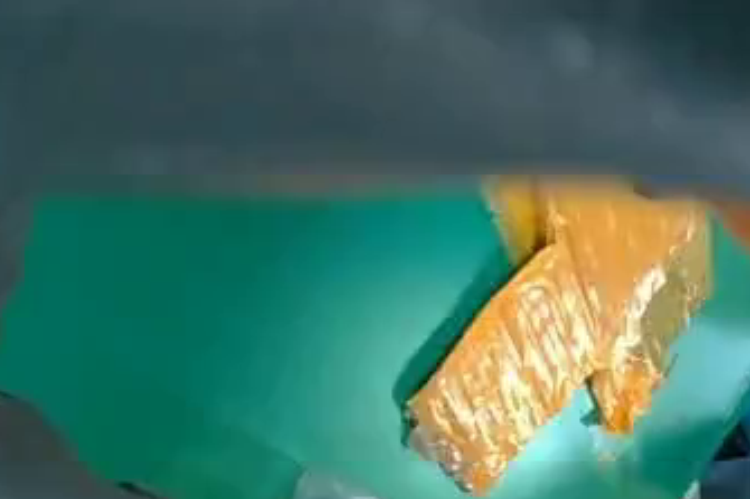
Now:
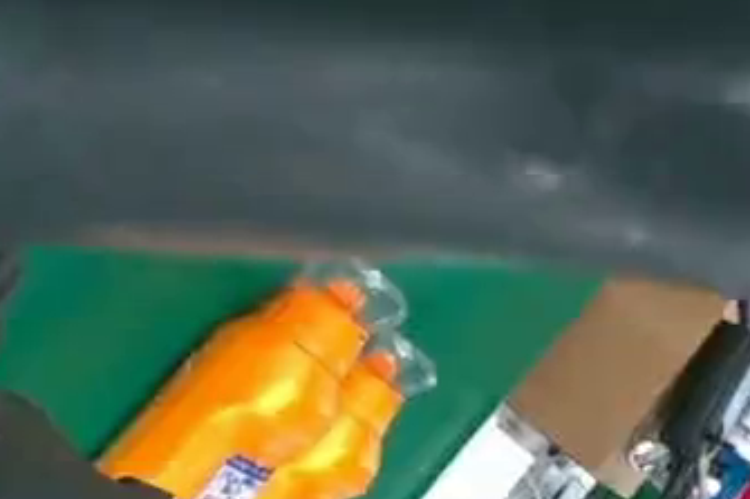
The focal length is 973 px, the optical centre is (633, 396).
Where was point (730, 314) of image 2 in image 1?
out of view
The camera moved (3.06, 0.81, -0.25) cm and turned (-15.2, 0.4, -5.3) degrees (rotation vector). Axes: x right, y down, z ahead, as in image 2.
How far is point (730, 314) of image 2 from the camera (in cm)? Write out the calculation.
Same point in image 1: out of view, so can't triangulate
Depth ≈ 89.4 cm
